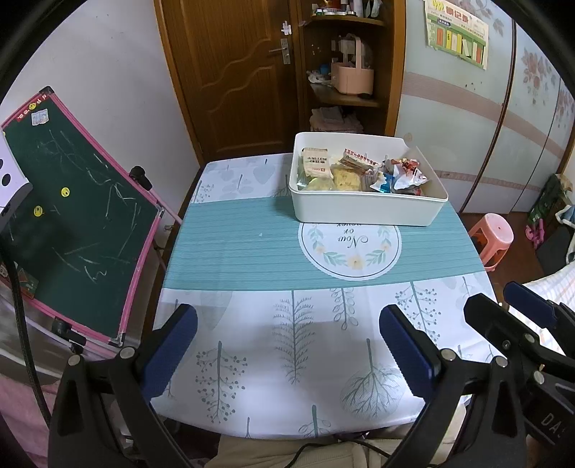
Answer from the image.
Depth difference? the point at (197, 211) vs. the round emblem located at (349, 248).
10.0 cm
What's the range from the camera to the point at (272, 314)?
33.4 cm
Which would the camera see as farther away: the point at (220, 335) or the tabletop located at (233, 252)?
the tabletop located at (233, 252)
Report the point-to-point distance between the round emblem located at (349, 248) and the tabletop located at (233, 252).
21.8 cm
Estimate the distance from the camera to the point at (337, 285).
35.3 cm
